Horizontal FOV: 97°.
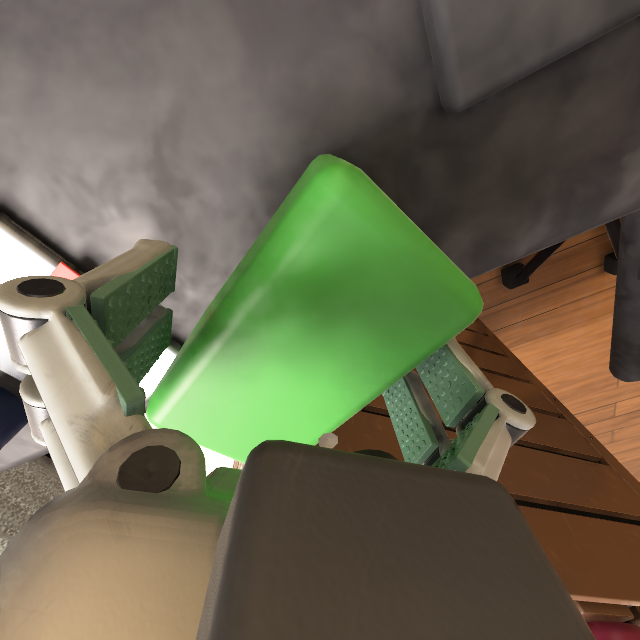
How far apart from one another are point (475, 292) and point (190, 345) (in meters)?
0.109

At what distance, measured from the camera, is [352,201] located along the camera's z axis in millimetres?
80

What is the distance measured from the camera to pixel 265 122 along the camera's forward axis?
0.151 m

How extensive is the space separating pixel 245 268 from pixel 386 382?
2.81 inches

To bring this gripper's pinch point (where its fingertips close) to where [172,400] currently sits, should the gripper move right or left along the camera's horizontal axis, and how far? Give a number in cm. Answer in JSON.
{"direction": "left", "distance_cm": 5.1}

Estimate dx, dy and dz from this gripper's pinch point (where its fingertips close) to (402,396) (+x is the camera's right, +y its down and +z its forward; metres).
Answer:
(0.051, 0.031, 0.001)

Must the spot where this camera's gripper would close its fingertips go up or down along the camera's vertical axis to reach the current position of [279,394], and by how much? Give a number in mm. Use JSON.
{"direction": "down", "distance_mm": 26}

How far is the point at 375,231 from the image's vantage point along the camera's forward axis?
0.084 metres

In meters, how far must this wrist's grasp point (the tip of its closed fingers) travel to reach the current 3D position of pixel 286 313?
0.039

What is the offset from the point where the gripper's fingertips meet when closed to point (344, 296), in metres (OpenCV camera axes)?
(0.019, -0.013, -0.041)

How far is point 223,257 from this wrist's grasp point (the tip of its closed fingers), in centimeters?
8.9

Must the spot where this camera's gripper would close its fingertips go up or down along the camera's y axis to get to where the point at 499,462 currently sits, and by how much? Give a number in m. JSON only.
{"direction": "down", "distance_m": 0.034}

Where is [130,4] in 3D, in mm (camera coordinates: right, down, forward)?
(-85, -142, 127)

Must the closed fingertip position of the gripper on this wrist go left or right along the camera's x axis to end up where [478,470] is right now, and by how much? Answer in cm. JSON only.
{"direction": "right", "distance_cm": 4.9}

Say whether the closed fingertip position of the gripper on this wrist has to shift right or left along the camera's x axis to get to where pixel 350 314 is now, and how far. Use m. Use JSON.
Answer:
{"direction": "right", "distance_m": 0.021}

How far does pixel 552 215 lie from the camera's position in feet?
0.593

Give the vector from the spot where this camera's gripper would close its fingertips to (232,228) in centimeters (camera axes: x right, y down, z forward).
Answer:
(-4.5, -6.4, 4.4)

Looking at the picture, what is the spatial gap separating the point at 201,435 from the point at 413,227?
0.125 metres

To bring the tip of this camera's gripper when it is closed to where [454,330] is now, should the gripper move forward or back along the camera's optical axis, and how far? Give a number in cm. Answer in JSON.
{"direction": "back", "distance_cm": 3.1}

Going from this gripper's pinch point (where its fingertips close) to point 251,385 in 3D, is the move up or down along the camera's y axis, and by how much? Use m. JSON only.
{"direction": "down", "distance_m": 0.021}
